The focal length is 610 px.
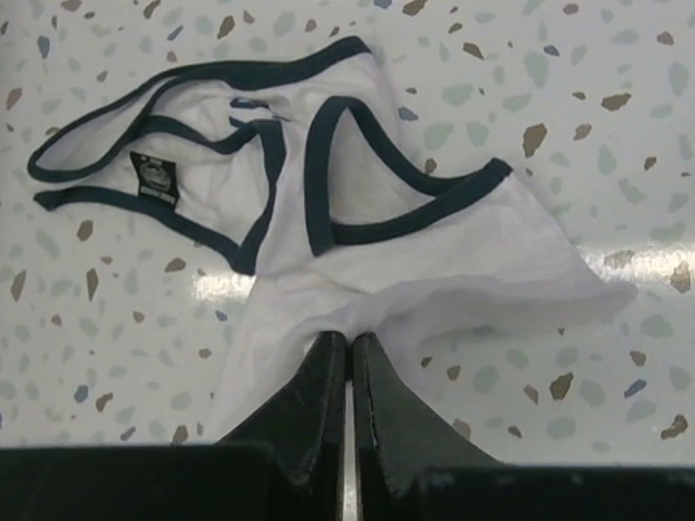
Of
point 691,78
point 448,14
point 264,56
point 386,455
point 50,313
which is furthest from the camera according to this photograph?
point 50,313

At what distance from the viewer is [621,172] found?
1.327 ft

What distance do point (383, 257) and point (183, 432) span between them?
21.0cm

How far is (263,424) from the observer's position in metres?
0.09

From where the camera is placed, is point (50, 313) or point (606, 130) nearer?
point (606, 130)

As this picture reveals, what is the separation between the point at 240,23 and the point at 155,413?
1.039ft

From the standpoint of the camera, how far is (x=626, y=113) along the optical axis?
40.7 cm

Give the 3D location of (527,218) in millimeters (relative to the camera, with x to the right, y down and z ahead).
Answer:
(120, -28, 406)

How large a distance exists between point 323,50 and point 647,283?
0.927 ft

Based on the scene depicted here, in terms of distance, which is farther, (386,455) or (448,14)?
(448,14)

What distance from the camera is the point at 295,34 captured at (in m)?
0.47

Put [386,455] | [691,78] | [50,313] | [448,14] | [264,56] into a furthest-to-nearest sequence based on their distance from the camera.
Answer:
[50,313], [264,56], [448,14], [691,78], [386,455]

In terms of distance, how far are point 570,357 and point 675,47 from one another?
219 mm

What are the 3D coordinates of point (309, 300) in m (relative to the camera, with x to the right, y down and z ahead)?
(-0.027, 0.028, 0.430)

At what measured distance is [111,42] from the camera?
51.9cm

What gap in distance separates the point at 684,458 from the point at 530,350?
0.12 m

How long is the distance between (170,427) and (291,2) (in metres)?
0.35

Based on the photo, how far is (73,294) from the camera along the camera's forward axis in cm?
50.7

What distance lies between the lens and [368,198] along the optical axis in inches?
17.55

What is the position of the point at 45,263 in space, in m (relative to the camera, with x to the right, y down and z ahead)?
(-0.257, 0.003, 0.517)

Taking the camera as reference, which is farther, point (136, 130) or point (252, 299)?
point (136, 130)

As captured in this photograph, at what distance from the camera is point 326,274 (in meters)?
0.43

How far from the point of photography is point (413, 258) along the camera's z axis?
1.369 feet
